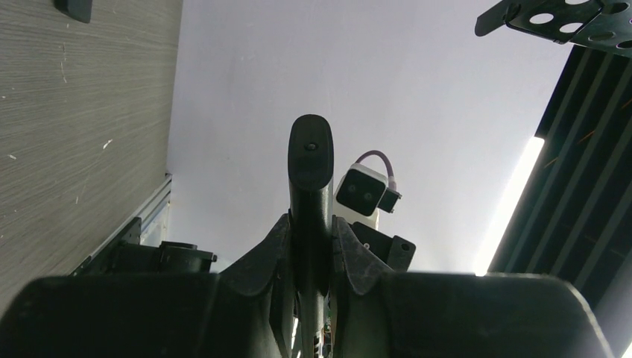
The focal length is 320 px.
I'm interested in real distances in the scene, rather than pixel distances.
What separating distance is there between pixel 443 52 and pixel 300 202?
31.33 inches

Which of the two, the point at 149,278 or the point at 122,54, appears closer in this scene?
the point at 149,278

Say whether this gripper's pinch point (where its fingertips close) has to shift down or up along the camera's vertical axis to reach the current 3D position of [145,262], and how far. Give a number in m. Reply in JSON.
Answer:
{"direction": "down", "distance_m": 0.113}

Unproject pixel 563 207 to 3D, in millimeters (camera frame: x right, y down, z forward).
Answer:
(1518, 172, 1958)

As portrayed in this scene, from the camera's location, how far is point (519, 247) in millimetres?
2203

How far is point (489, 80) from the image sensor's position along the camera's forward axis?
0.804m

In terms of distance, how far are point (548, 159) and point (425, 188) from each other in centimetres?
175.6

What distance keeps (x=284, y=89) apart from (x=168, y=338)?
750mm

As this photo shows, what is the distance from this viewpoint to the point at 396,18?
72.4cm

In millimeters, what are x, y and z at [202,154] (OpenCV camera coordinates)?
(-271, -59, 767)

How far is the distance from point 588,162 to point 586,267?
594mm

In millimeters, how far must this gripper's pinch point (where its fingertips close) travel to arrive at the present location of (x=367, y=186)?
183

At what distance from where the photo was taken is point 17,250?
299 mm

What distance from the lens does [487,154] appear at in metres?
0.873

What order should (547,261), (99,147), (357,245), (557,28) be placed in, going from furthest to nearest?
1. (547,261)
2. (99,147)
3. (557,28)
4. (357,245)

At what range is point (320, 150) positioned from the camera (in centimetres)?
10.3

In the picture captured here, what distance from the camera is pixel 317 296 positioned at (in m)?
0.131

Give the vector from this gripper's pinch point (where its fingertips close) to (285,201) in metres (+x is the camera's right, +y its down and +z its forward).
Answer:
(-0.077, 0.037, 0.688)

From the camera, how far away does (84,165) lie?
387 millimetres

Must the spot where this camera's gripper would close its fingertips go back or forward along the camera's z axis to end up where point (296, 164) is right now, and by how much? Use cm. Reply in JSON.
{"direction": "back", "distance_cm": 4.9}

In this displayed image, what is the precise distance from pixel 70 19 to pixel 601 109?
8.178ft

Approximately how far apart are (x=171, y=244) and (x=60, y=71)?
29.5 centimetres

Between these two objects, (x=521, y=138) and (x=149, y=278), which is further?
(x=521, y=138)

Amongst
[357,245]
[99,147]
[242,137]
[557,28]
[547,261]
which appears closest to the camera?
[357,245]

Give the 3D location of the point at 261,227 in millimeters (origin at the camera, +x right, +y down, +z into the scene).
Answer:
(-143, 126, 854)

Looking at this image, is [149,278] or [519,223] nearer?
[149,278]

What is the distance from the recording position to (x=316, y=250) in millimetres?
114
